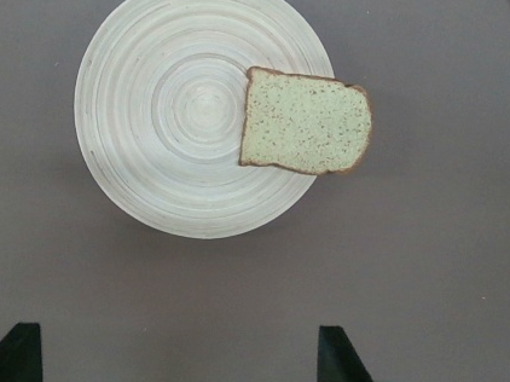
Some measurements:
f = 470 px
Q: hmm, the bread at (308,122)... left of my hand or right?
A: To grasp the bread at (308,122), the jaws have to slide right.
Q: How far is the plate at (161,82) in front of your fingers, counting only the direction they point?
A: The along-axis distance from the fingertips to the plate works out to 39.8 cm.
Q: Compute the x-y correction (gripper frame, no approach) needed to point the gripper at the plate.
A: The in-plane displacement between the gripper axis and the plate amounts to 4.9 cm to the left and 11.6 cm up.
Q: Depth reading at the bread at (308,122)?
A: From the viewpoint of this photo, the bread at (308,122) is 52.2 cm away.
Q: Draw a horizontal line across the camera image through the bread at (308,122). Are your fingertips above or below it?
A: The fingertips appear below the bread at (308,122) in the camera image.
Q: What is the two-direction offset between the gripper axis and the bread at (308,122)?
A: The alignment correction needed for the bread at (308,122) in the gripper's frame is 11.8 cm to the right and 6.9 cm up.
